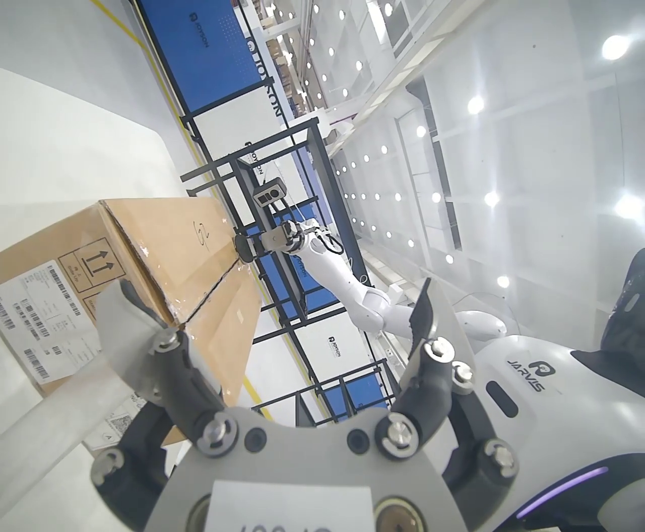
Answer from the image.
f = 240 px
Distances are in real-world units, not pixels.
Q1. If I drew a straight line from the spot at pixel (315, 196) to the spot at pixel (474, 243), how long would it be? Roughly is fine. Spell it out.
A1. three hundred thirty centimetres

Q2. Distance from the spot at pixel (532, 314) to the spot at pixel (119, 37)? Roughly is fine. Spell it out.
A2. six hundred fifty-four centimetres

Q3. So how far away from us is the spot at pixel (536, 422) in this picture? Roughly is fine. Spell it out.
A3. thirty-one centimetres

